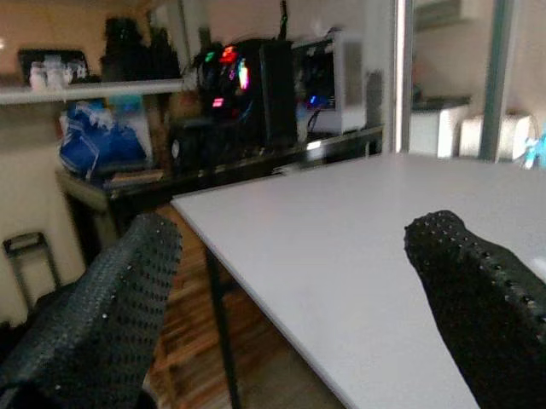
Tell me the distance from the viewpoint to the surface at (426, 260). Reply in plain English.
Depth: 9.2 cm.
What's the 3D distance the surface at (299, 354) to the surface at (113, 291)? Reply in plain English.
The distance is about 24.9 cm.
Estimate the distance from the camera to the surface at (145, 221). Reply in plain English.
Its depth is about 9.0 cm.
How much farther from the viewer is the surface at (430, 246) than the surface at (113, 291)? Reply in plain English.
Close to 2.5 cm.
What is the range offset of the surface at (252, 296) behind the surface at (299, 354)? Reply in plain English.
The surface at (252, 296) is farther by 8.9 cm.
